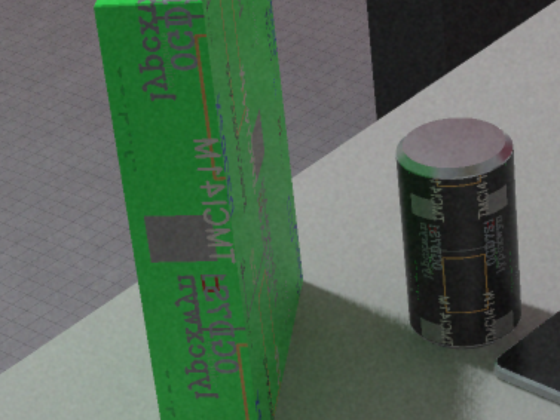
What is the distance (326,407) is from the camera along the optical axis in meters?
1.189

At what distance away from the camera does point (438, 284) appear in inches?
47.28

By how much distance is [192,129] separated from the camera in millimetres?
1040

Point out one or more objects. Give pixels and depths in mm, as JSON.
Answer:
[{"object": "box", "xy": [204, 166], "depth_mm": 1050}, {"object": "can", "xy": [459, 232], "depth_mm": 1179}]

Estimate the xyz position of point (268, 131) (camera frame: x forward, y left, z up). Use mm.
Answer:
(1186, 7, 44)

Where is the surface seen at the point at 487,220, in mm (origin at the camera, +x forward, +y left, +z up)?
(1179, -116, -6)

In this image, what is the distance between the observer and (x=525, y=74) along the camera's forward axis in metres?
1.511

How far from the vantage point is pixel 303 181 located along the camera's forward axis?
4.632ft

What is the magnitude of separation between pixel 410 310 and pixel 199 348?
6.87 inches

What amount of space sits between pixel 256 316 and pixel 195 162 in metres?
0.120

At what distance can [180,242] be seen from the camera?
1075 millimetres

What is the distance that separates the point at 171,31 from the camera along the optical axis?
3.323ft

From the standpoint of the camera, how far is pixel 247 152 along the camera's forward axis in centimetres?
111.7
